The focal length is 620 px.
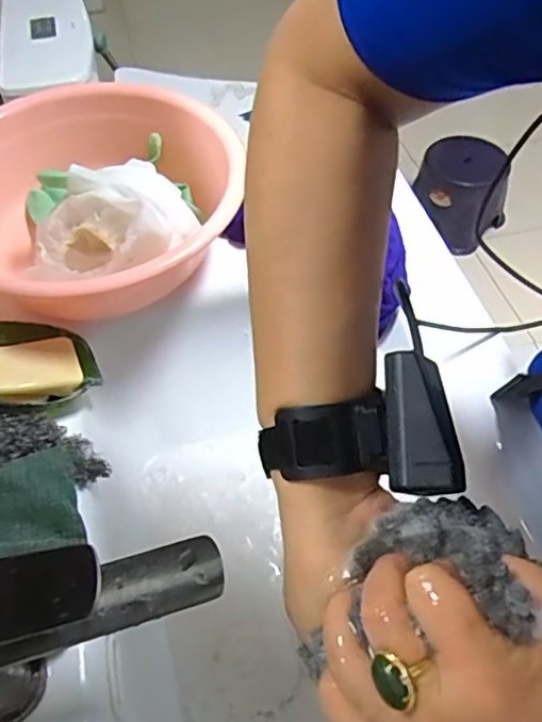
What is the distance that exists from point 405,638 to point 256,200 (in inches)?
8.37

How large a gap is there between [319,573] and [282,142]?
20.5 cm

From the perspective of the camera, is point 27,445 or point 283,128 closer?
point 283,128

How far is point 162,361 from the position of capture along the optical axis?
24.72 inches

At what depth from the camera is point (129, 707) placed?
19.15 inches

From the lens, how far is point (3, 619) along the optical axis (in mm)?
258

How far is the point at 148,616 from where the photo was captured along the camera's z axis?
31.1cm

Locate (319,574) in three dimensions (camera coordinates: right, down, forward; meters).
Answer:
(0.022, 0.101, 0.297)

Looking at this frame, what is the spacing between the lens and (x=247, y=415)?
0.63 m

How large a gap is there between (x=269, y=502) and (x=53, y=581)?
34.2cm

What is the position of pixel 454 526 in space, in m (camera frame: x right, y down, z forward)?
(0.083, 0.076, 0.290)

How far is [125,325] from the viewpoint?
598mm

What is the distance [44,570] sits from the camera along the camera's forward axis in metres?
0.27

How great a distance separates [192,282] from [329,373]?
319 mm

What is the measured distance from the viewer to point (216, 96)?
60.08 inches

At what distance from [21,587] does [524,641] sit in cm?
20.6

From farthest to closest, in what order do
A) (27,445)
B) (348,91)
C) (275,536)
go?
(275,536), (27,445), (348,91)

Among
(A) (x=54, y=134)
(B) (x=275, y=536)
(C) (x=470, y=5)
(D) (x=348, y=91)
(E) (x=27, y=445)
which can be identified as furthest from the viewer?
(A) (x=54, y=134)

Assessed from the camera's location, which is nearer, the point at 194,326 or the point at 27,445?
the point at 27,445

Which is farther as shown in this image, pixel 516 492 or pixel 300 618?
pixel 516 492

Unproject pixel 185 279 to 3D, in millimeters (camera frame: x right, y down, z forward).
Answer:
(-83, -79, 598)

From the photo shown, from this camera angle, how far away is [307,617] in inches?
11.61

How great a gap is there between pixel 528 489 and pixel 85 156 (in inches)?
21.09
